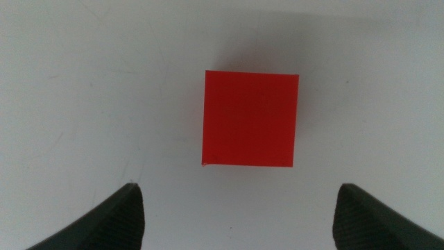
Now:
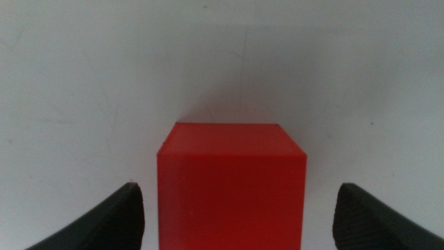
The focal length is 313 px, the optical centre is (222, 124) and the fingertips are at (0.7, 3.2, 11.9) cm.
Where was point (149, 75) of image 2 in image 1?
[192, 42]
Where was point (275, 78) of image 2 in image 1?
[279, 47]
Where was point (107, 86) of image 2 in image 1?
[163, 48]
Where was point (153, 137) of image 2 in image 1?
[193, 87]
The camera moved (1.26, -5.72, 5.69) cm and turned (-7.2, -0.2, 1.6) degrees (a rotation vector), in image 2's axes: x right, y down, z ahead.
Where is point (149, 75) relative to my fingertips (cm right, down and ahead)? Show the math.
Same point in image 1: (192, 42)
Lens distortion: small
Without the rotation = (192, 42) rotated by (7.2, 0.2, -1.6) degrees = (189, -1)
Shift in y = -1 - 75 = -76 px
Pixels from centre = -1 - 124 = -125 px
Depth = (focal length * move down - pixels from centre * move ahead) / shift = (313 * (-5.72) - (-125) * 5.69) / (-76) = (-1790.36 - (-711.25)) / (-76) = -1079.11 / (-76) = 14.2 cm
Right of the camera = (x - centre x) * depth / focal length = (149 - 222) * 14.2 / 313 = -3.3 cm
Down from the camera = (y - centre y) * depth / focal length = (75 - 124) * 14.2 / 313 = -2.2 cm
From the fingertips = (right, down, depth) - fingertips = (-3.3, -2.2, 14.2) - (0.7, 3.2, 11.9) = (-4.0, -5.4, 2.3) cm
Between the fingers? no
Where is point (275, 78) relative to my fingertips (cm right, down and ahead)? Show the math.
Same point in image 1: (279, 47)
Lens distortion: small
Without the rotation = (279, 47) rotated by (7.2, 0.2, -1.6) degrees = (280, 2)
Shift in y = 2 - 78 = -76 px
Pixels from centre = 2 - 124 = -122 px
Depth = (focal length * move down - pixels from centre * move ahead) / shift = (313 * (-5.72) - (-122) * 5.69) / (-76) = (-1790.36 - (-694.18)) / (-76) = -1096.18 / (-76) = 14.4 cm
Right of the camera = (x - centre x) * depth / focal length = (275 - 222) * 14.4 / 313 = 2.4 cm
Down from the camera = (y - centre y) * depth / focal length = (78 - 124) * 14.4 / 313 = -2.1 cm
From the fingertips = (right, down, depth) - fingertips = (2.4, -2.1, 14.4) - (0.7, 3.2, 11.9) = (1.7, -5.3, 2.5) cm
Between the fingers? no
